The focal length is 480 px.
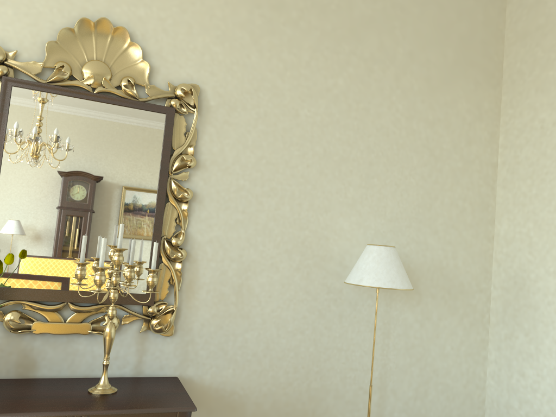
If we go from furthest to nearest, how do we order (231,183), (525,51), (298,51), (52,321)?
1. (525,51)
2. (298,51)
3. (231,183)
4. (52,321)

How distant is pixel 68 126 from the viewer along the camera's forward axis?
238cm

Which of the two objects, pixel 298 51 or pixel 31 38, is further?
pixel 298 51

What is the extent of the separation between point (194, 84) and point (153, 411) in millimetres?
1653

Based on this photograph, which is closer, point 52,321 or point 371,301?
point 52,321

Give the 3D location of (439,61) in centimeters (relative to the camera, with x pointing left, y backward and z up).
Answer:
(-111, -331, 101)

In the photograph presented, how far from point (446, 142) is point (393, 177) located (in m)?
0.50

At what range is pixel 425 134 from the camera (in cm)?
324

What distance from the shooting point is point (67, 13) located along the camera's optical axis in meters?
2.45

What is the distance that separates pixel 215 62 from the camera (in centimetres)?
272

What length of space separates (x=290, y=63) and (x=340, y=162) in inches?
26.2

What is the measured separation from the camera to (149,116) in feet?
8.28

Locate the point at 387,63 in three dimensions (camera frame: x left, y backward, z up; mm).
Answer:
(-715, -3148, 950)

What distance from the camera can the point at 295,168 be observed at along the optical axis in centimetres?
287

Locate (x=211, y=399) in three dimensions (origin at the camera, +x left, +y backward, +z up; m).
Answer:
(0.36, -2.63, -1.05)

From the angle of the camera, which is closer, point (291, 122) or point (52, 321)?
point (52, 321)

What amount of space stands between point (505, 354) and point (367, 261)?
4.54 feet

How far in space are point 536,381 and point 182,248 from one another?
2.32 metres

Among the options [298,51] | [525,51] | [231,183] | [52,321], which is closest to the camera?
[52,321]

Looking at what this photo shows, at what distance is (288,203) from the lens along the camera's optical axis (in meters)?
2.85

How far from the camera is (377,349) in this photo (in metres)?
3.03

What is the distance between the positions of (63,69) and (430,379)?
2854 mm

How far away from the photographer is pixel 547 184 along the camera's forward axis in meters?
3.07
